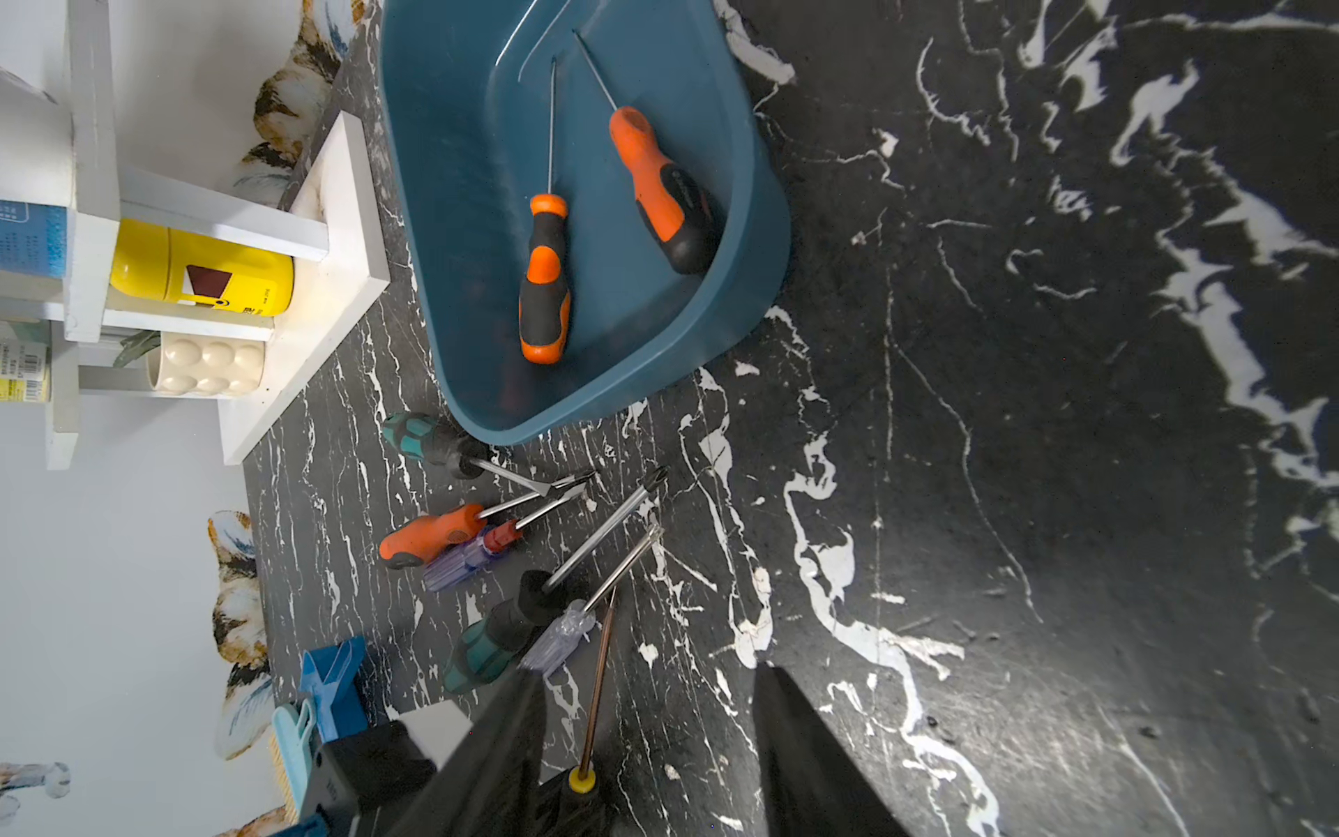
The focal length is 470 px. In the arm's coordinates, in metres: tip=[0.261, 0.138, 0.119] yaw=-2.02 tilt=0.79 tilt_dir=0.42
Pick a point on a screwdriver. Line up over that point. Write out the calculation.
Screwdriver: at (671, 199)
Spot straight below the gripper: (820, 571)
Offset right in the image ≈ -0.049 m
Offset up in the image ≈ 0.135 m
Image right, in the arm's axes = (cos(yaw), sin(yaw)) = (cos(-2.02), sin(-2.02)) = (-0.434, -0.901)
Image up, in the arm's axes = (-sin(yaw), cos(yaw)) = (0.901, -0.434)
Move = offset right × image right + offset up × image up = -0.049 × (-0.434, -0.901) + 0.135 × (0.901, -0.434) = (0.143, -0.014) m
New position = tip + move = (0.261, 0.138) + (0.143, -0.014) = (0.404, 0.124) m
Distance to move = √(0.143² + (-0.014)²) = 0.144 m
Lined up before the move (within 0.02 m)? 0.144 ≥ 0.02, so no
